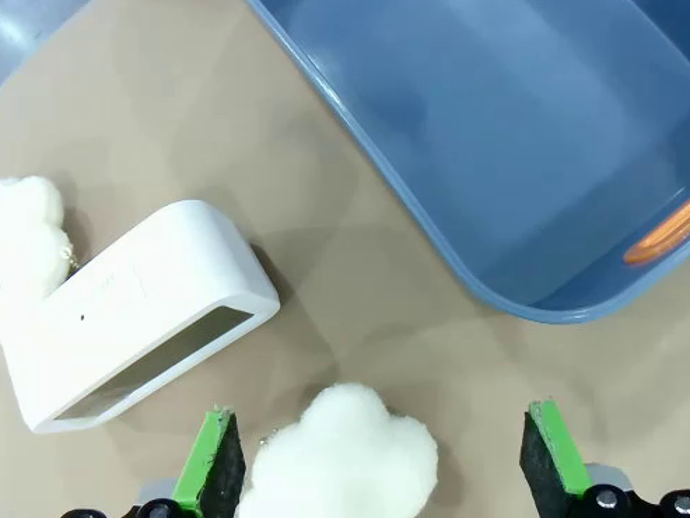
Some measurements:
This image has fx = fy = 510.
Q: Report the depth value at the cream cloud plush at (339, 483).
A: 19.3 cm.
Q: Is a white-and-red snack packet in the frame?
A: No.
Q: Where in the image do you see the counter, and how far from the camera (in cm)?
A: (357, 346), 24.3 cm
